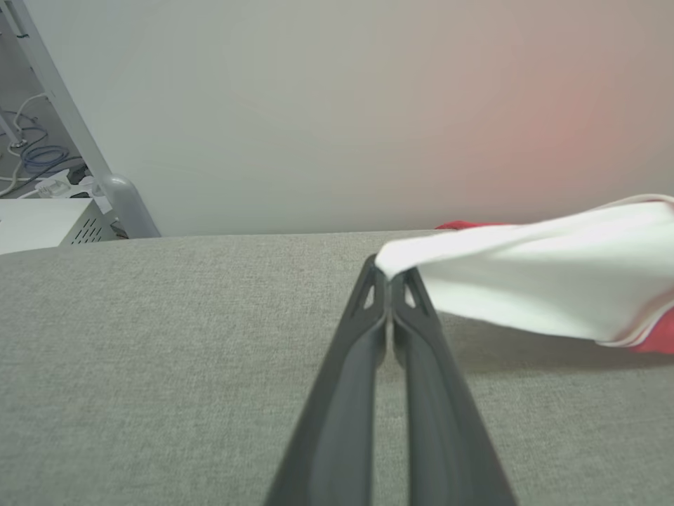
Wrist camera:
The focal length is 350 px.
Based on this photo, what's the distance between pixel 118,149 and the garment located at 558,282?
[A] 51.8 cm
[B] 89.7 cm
[A] 51.8 cm
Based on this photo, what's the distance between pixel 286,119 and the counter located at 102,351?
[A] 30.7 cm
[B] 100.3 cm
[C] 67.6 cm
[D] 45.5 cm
[A] 30.7 cm
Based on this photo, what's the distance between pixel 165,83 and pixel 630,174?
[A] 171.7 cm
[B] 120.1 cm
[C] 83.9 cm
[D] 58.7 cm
[D] 58.7 cm
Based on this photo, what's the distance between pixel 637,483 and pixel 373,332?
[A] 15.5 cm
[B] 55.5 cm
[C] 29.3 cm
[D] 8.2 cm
[A] 15.5 cm
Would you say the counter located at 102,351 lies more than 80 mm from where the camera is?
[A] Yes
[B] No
[A] Yes
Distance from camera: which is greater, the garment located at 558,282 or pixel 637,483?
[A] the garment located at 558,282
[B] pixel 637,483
[B] pixel 637,483
